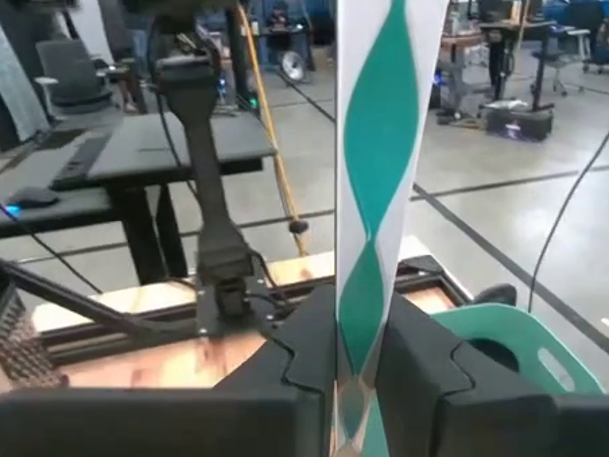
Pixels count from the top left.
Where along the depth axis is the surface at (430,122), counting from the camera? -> 4.99 meters.
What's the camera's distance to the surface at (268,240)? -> 2.83 meters.
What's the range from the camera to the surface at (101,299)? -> 0.82 meters.
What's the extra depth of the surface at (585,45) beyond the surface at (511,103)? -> 0.98 meters.
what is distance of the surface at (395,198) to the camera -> 0.07 meters.
